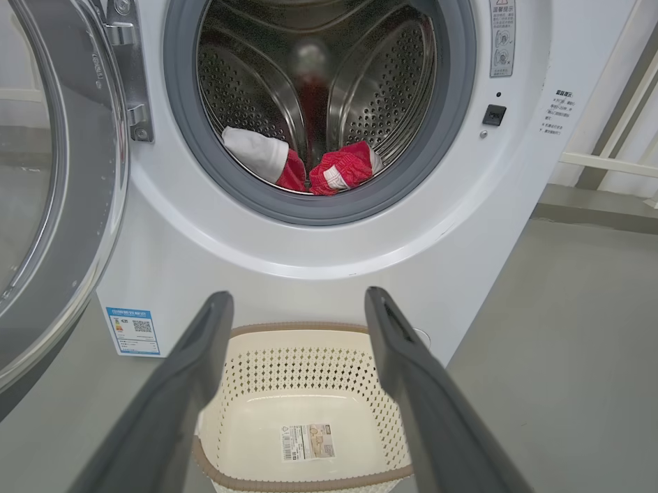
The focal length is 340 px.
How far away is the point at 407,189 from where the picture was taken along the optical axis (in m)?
0.427

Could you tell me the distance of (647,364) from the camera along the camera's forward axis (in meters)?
0.726

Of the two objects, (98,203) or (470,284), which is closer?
(98,203)

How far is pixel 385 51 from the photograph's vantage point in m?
0.611

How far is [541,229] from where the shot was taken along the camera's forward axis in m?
1.224

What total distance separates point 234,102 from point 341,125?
215 mm

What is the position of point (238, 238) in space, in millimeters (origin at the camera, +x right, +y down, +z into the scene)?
(-121, -9, 445)

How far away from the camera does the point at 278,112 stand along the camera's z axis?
65.6 cm

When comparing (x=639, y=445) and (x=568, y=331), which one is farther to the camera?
(x=568, y=331)

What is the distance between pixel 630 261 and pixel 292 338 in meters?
1.185

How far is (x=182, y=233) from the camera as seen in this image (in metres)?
0.411

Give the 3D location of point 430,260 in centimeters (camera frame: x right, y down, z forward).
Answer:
(13.7, 2.0, 47.2)

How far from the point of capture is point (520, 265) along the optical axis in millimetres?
994

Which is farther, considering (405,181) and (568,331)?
(568,331)

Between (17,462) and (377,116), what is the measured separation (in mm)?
794

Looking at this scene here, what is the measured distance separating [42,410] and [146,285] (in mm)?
249

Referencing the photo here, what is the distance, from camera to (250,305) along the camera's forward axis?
0.491 meters

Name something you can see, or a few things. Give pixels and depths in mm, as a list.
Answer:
- steel drum [316, 66]: 620 mm
